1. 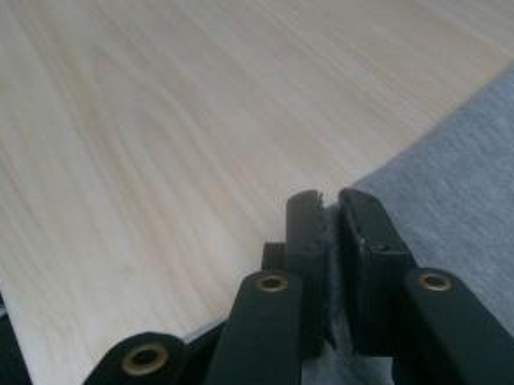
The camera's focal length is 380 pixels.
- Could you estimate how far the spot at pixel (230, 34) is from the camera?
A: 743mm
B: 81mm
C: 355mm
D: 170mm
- D
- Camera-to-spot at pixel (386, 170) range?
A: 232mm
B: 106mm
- B
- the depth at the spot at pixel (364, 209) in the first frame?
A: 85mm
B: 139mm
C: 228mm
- A
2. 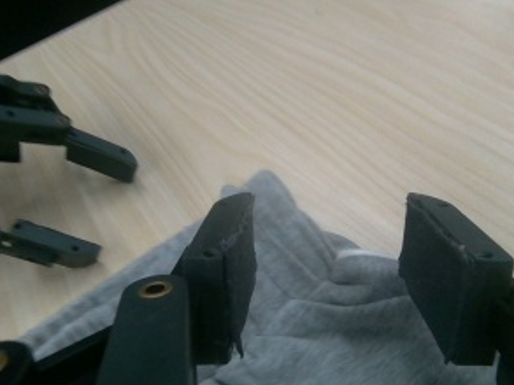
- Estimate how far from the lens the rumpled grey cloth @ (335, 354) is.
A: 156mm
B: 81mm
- A
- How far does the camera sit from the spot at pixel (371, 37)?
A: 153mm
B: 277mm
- B
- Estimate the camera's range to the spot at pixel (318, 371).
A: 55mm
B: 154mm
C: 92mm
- B
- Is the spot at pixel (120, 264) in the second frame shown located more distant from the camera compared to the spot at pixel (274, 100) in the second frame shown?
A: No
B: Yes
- A
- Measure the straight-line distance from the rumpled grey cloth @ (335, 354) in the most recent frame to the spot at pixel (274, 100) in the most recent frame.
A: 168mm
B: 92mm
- A
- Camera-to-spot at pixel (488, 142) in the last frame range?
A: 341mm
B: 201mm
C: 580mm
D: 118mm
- B
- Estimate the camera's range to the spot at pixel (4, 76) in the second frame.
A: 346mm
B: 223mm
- B
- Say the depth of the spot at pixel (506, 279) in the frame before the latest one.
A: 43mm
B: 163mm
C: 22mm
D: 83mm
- D
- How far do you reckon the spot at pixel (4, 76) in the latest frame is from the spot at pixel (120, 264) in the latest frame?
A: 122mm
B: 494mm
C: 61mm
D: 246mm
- A
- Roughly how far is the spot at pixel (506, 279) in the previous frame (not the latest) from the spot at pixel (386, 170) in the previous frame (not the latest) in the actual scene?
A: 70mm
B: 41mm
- B
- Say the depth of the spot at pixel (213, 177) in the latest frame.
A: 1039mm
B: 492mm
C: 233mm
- C
